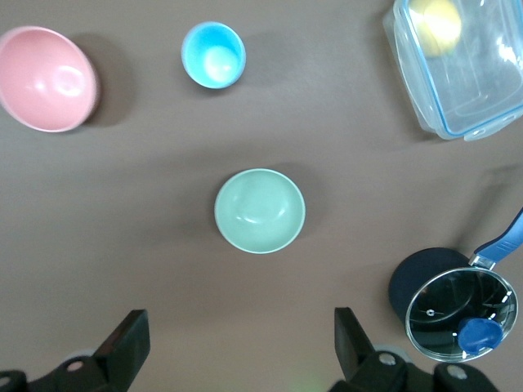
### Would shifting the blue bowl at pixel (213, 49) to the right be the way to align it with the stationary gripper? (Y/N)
Y

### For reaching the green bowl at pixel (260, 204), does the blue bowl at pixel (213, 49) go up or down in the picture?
Down

